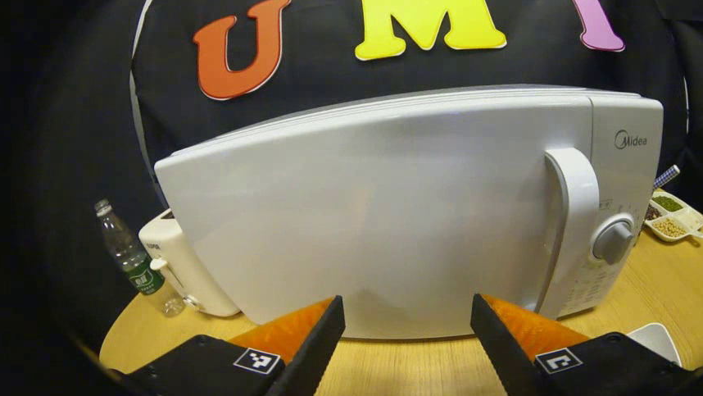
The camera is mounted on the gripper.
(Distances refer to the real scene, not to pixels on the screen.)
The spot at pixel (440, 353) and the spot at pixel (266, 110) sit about 24.3 inches from each other.
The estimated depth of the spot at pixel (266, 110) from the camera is 22.6 inches.
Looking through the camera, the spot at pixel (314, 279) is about 7.7 inches away.
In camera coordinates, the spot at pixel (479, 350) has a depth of 7.3 inches.
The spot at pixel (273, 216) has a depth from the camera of 6.8 inches.
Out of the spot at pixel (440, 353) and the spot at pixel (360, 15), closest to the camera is the spot at pixel (440, 353).
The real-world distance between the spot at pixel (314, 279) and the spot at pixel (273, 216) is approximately 2.6 inches.
